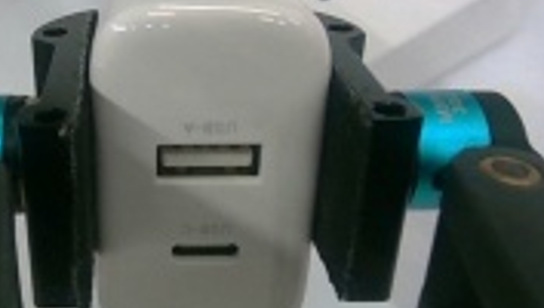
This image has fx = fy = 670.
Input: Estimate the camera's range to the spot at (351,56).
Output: 104mm.
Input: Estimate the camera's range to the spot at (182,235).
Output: 99mm.
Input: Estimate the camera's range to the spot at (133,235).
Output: 98mm.
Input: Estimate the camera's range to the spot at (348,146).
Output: 91mm.
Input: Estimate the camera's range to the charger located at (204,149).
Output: 94mm.
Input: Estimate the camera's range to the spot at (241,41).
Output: 89mm.
